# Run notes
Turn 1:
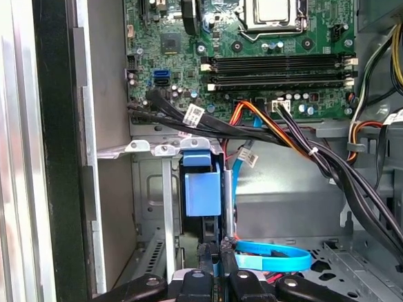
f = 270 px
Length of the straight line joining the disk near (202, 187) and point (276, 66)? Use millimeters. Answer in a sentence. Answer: A string stretched from the disk near (202, 187) to point (276, 66) would measure 183 millimeters.
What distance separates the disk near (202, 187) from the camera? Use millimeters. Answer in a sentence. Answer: Along the camera's viewing axis, the disk near (202, 187) is 164 millimeters out.
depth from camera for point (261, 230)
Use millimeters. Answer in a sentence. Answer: The depth of point (261, 230) is 327 millimeters.
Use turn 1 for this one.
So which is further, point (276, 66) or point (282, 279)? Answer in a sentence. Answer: Of the pair point (276, 66) and point (282, 279), the one farther out is point (276, 66).
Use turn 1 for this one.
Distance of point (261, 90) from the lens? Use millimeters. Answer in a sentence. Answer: Relative to the camera, point (261, 90) sits at a depth of 292 millimeters.
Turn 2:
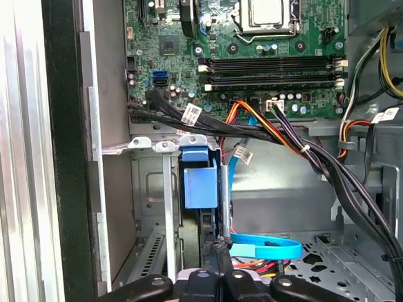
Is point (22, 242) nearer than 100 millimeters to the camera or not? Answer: no
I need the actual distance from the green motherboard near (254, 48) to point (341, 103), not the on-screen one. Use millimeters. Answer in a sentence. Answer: The real-world distance between the green motherboard near (254, 48) and point (341, 103) is approximately 116 millimeters.
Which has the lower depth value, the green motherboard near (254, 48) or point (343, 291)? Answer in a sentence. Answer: Between point (343, 291) and the green motherboard near (254, 48), the nearer to the camera turns out to be point (343, 291).
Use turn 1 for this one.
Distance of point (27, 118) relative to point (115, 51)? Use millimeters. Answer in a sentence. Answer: A string stretched from point (115, 51) to point (27, 118) would measure 149 millimeters.
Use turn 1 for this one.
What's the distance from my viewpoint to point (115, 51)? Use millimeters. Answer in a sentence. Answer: The depth at point (115, 51) is 267 millimeters.
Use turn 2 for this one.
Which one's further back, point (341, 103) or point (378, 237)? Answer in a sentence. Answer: From the camera's viewpoint, the farther of point (341, 103) and point (378, 237) is point (341, 103).
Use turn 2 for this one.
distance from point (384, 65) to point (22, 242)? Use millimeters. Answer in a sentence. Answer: As the crow flies, point (384, 65) to point (22, 242) is 473 millimeters.
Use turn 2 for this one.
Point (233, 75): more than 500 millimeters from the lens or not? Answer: no
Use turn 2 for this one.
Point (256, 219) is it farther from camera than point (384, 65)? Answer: yes
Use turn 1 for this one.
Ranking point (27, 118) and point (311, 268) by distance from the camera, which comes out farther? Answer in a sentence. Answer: Of point (27, 118) and point (311, 268), the camera is farther from point (27, 118).
